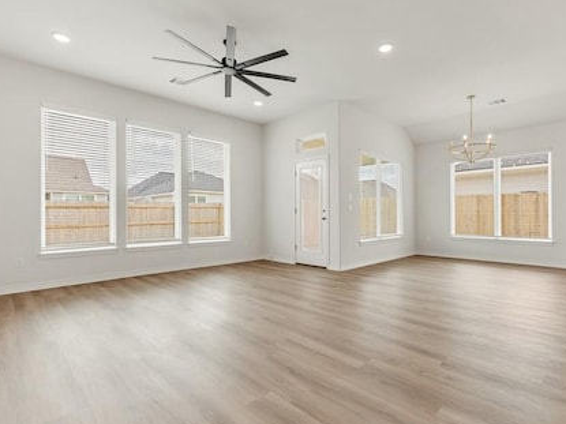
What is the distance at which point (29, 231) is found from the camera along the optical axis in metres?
4.74

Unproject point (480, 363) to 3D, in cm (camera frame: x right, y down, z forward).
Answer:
(140, 106, 214)

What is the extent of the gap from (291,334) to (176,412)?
121 centimetres

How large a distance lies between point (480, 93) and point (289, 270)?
182 inches

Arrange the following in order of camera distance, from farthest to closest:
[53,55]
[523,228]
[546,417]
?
[523,228] > [53,55] > [546,417]

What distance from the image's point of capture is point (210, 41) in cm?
390

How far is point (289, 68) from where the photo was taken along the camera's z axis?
459 centimetres

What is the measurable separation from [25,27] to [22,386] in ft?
12.4

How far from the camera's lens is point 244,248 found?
23.5ft

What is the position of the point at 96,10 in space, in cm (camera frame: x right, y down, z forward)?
(-187, -206, 344)

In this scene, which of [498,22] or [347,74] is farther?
[347,74]

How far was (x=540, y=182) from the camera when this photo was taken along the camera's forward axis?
20.0ft

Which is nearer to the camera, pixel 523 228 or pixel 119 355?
pixel 119 355

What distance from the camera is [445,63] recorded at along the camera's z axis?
13.9 feet

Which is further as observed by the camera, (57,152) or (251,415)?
(57,152)

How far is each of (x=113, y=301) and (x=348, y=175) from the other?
4.23 metres

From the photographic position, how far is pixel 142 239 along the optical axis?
5.82m

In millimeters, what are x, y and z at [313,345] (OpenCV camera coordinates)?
(258, 1067, 2550)

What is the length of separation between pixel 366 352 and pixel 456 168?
6.34 m

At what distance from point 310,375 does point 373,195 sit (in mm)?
5354

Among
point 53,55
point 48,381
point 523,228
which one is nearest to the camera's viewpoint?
point 48,381

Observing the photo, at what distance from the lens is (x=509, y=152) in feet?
21.0

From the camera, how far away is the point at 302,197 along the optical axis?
6.66 metres
